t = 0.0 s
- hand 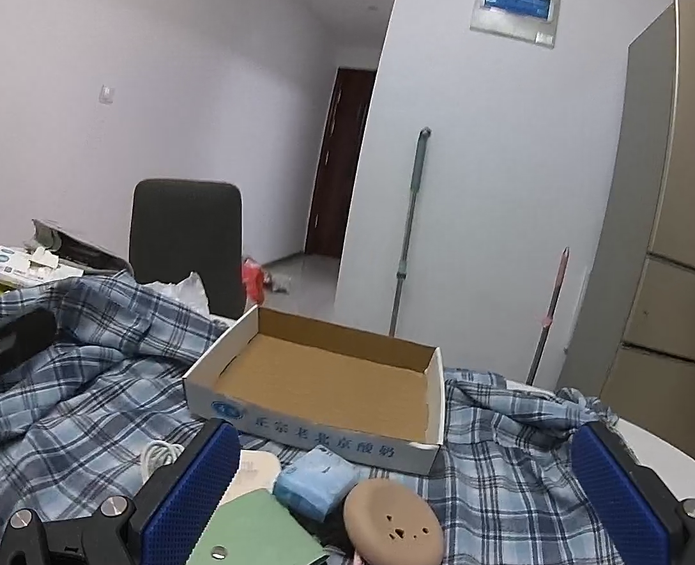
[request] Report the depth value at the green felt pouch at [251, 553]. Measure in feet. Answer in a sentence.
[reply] From the look of it, the green felt pouch at [251, 553] is 0.6 feet from the camera.
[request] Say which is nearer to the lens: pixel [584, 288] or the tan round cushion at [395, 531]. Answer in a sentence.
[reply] For pixel [584, 288] versus the tan round cushion at [395, 531], closer to the camera is the tan round cushion at [395, 531].
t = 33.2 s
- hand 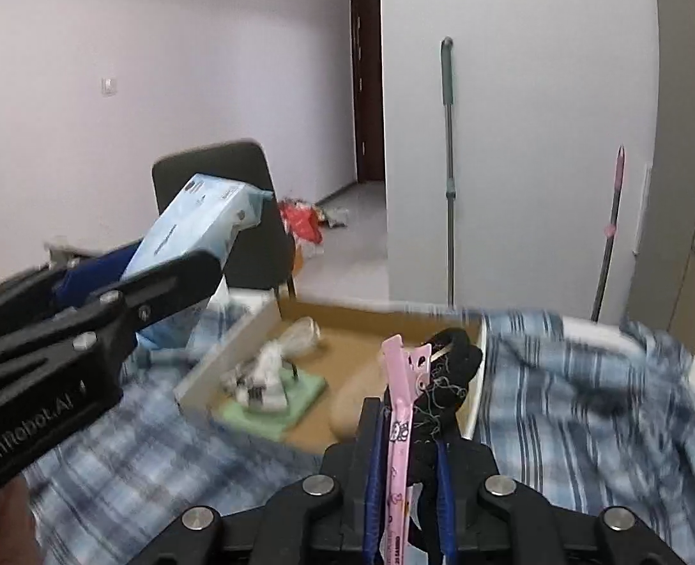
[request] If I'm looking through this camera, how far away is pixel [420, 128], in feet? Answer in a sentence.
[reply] Measured from the camera, pixel [420, 128] is 4.2 feet away.
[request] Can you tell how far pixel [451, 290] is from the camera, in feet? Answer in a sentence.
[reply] The distance from the camera to pixel [451, 290] comes out to 4.8 feet.
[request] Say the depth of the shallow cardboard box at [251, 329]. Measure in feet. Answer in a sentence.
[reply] The shallow cardboard box at [251, 329] is at a depth of 1.3 feet.
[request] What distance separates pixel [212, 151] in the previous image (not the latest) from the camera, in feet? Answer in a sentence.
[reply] Along the camera's viewing axis, pixel [212, 151] in the previous image (not the latest) is 8.1 feet out.
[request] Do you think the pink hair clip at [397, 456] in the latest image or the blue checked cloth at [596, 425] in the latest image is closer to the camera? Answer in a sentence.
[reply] When the pink hair clip at [397, 456] in the latest image and the blue checked cloth at [596, 425] in the latest image are compared by distance to the camera, the closer is the pink hair clip.
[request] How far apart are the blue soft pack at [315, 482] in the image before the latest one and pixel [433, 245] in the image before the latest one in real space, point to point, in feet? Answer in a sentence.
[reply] Pixel [433, 245] in the image before the latest one lies at a distance from the blue soft pack at [315, 482] in the image before the latest one of about 4.2 feet.
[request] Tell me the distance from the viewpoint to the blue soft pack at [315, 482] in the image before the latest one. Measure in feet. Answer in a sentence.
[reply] Along the camera's viewing axis, the blue soft pack at [315, 482] in the image before the latest one is 0.8 feet out.
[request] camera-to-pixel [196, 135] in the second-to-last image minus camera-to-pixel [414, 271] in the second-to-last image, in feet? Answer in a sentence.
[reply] Pixel [196, 135] in the second-to-last image sits deeper in the scene than pixel [414, 271] in the second-to-last image, by 2.6 feet.
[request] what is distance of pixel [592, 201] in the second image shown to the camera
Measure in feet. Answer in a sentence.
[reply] Pixel [592, 201] in the second image shown lies at roughly 3.7 feet from the camera.
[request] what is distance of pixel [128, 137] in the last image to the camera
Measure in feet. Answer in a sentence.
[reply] In camera coordinates, pixel [128, 137] in the last image has a depth of 5.4 feet.
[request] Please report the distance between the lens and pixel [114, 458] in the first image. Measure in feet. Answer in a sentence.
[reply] The scene depth at pixel [114, 458] in the first image is 0.9 feet.
